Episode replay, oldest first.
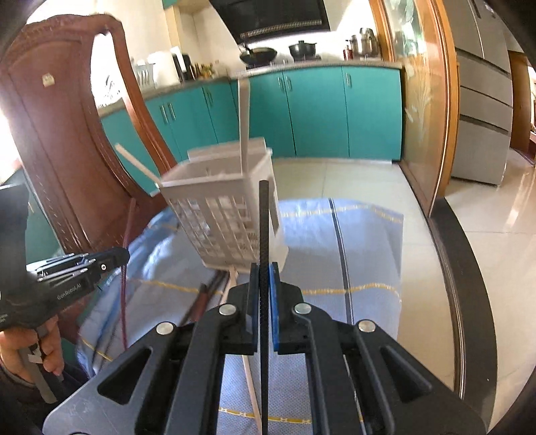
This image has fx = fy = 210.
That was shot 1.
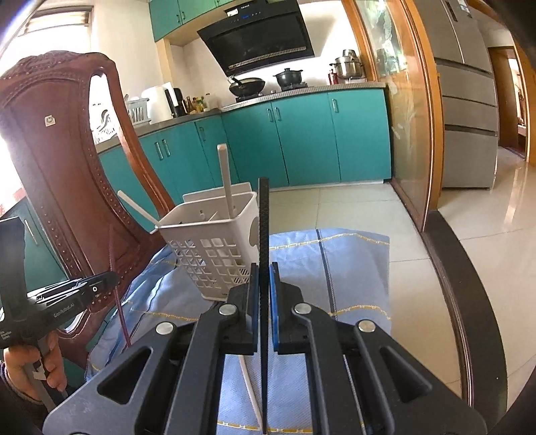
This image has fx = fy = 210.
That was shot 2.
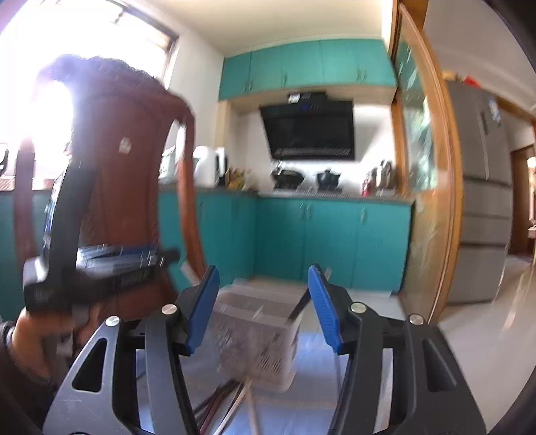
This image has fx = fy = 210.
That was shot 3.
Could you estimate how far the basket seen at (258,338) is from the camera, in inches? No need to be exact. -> 10
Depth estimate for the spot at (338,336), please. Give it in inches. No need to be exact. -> 3
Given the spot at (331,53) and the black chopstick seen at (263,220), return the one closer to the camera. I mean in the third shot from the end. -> black chopstick seen at (263,220)
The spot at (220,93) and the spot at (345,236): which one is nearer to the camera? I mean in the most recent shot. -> spot at (345,236)
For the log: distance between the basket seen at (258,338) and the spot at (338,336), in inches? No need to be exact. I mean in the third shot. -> 9
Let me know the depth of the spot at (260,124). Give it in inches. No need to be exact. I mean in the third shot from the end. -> 59
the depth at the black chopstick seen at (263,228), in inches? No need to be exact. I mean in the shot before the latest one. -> 5
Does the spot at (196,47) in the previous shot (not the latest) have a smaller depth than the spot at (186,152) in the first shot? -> no
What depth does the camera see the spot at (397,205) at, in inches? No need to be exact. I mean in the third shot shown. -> 51
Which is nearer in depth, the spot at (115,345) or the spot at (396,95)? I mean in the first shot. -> spot at (115,345)
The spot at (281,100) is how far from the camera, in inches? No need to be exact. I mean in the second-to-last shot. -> 52
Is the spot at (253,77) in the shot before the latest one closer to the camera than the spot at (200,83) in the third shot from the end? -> no
